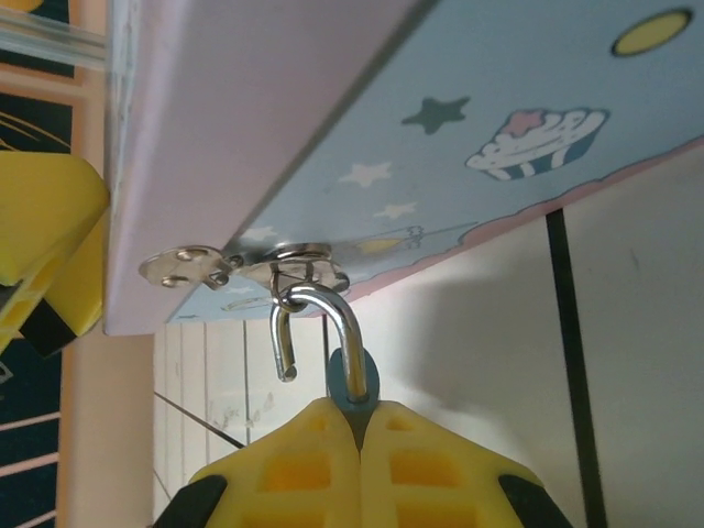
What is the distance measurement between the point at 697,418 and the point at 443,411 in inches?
2.20

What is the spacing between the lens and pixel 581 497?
0.08 meters

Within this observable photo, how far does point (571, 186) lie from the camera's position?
0.237 feet

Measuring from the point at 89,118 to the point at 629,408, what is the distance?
78.9 centimetres

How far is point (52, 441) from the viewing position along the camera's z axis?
57.7 cm

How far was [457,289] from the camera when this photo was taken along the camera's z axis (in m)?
0.11

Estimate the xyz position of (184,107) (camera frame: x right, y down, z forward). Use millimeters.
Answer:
(-16, -15, 41)

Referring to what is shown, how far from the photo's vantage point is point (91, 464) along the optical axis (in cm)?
59.2

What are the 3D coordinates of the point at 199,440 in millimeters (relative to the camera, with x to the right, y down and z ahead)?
(-121, 137, 345)

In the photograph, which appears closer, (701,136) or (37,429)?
(701,136)

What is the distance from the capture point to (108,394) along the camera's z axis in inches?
24.03

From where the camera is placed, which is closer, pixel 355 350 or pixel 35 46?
pixel 355 350

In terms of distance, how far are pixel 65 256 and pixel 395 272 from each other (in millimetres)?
88

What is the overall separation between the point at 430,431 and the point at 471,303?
0.04 metres

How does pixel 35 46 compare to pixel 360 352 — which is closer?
pixel 360 352

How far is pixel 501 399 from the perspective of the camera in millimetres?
95

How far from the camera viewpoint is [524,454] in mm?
89
